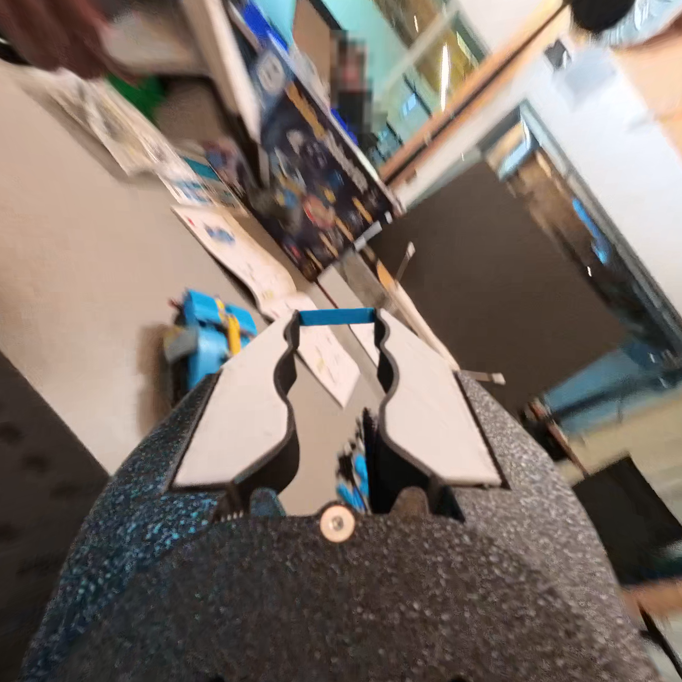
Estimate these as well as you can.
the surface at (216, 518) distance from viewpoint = 2.2 inches
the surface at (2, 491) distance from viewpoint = 5.4 inches
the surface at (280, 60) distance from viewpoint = 18.0 inches
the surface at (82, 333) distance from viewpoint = 8.7 inches
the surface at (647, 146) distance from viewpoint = 110.4 inches
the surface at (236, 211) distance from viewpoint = 21.1 inches
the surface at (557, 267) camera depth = 21.4 inches
